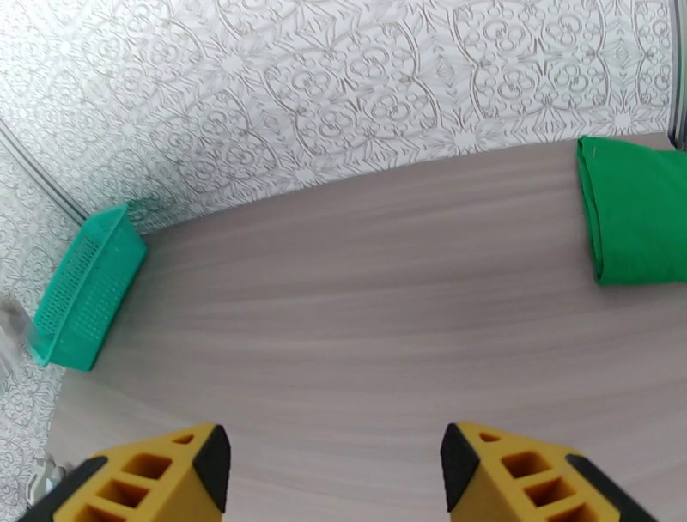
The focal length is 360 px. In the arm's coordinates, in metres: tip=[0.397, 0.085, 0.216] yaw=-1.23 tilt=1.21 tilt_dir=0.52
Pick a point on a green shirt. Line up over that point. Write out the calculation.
Green shirt: at (635, 214)
Going straight down, the gripper lands at: (459, 476)
Error right in the image ≈ 0.215 m
Error up in the image ≈ 0.164 m
Image right, in the arm's axes = (cos(yaw), sin(yaw)) = (cos(-1.23), sin(-1.23)) = (0.334, -0.942)
Image up, in the arm's axes = (-sin(yaw), cos(yaw)) = (0.942, 0.334)
Move = error right · image right + error up · image up = 0.215 · (0.334, -0.942) + 0.164 · (0.942, 0.334) = (0.226, -0.148) m
Target = tip + move = (0.397, 0.085) + (0.226, -0.148) = (0.623, -0.063) m
Distance to move = √(0.226² + (-0.148)²) = 0.270 m
Lined up before moving (within 0.02 m)? 0.270 ≥ 0.02, so no
